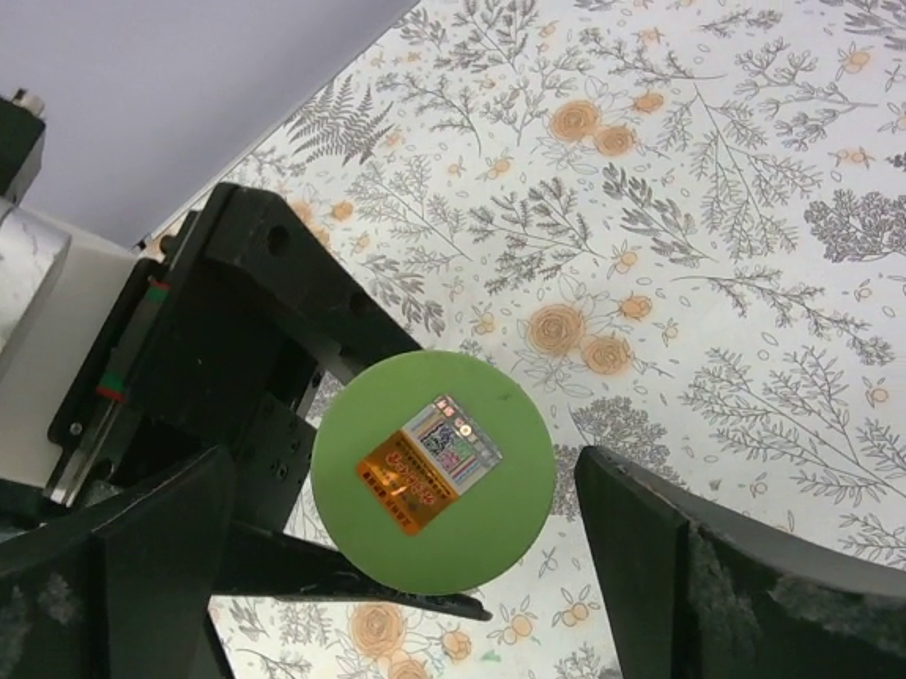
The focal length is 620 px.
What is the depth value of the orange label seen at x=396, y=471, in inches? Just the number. 4.9
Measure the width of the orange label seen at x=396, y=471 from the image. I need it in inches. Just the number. 0.5
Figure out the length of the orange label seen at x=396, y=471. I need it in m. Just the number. 0.017
